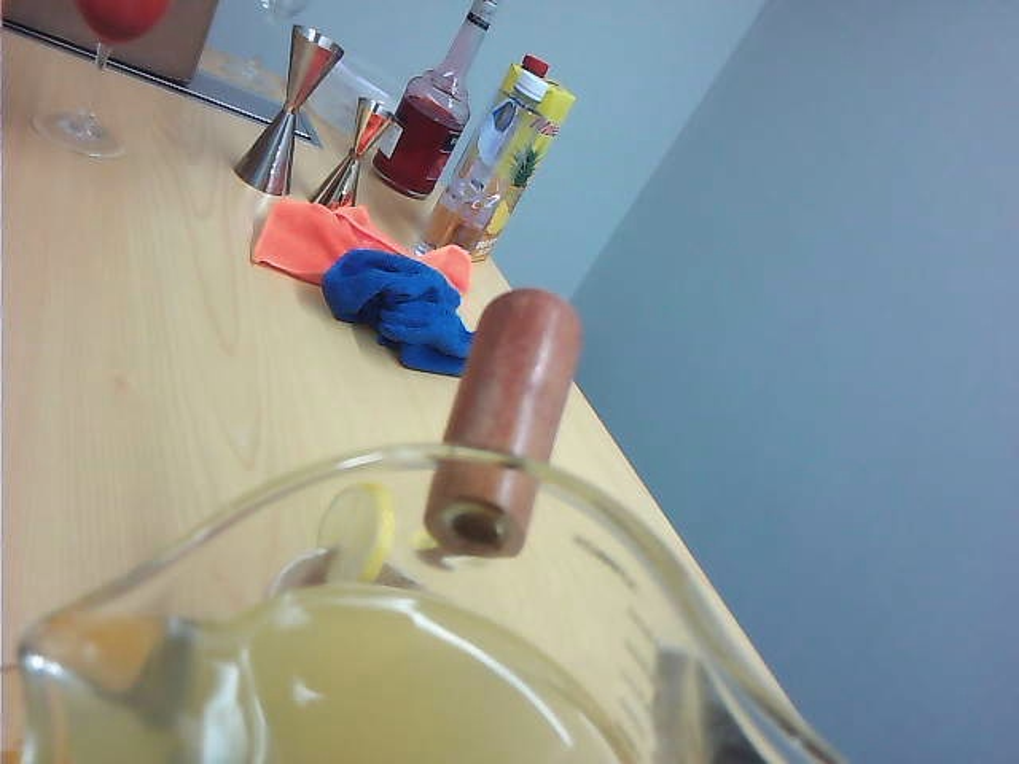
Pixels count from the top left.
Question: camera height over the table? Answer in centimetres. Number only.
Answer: 32.4

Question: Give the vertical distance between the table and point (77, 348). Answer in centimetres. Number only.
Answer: 0.0

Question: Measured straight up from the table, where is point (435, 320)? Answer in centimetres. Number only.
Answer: 5.0

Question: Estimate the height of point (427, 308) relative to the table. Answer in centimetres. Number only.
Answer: 5.3

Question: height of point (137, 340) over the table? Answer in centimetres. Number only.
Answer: 0.0

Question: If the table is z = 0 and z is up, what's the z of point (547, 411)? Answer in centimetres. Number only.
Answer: 27.6

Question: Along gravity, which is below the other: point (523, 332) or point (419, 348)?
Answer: point (419, 348)

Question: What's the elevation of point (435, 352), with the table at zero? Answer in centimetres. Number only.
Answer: 1.6

